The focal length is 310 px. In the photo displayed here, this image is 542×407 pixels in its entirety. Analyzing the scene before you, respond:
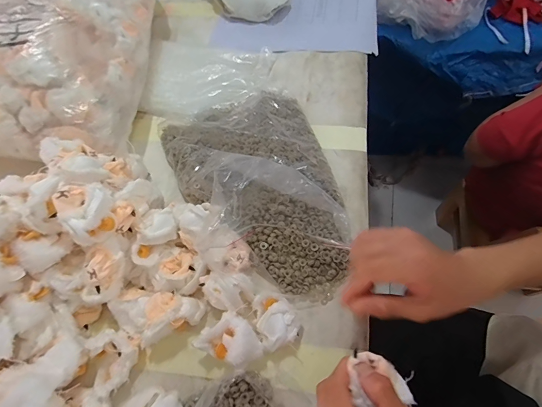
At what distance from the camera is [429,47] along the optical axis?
0.741 m

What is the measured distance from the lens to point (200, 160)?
44.9 cm

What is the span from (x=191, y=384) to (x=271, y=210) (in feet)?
0.703

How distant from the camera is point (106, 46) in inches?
19.23

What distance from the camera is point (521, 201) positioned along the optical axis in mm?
584

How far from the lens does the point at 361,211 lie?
399 mm

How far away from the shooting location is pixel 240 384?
0.325m

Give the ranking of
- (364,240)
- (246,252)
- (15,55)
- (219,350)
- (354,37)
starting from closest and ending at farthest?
(364,240)
(219,350)
(246,252)
(15,55)
(354,37)

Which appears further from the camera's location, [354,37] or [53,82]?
[354,37]

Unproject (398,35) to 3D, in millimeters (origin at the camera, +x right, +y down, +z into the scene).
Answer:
(323, -424, 765)

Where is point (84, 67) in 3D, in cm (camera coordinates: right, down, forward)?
(-28.3, -20.7, 51.0)

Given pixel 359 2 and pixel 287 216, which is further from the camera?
pixel 359 2

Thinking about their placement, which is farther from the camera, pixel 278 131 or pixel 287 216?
pixel 278 131

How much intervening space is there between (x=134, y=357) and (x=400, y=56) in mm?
842

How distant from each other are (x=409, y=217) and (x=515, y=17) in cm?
65.7

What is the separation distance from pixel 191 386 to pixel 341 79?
478 millimetres

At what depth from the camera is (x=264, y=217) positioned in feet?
1.337

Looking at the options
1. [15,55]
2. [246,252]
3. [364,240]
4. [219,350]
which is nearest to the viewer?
[364,240]

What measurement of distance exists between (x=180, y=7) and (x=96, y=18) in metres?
0.245

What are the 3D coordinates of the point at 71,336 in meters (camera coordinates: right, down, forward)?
(-0.211, 0.142, 0.359)

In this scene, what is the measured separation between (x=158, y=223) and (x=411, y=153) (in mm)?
1010

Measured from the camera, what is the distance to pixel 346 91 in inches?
19.65

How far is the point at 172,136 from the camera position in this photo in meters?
0.485
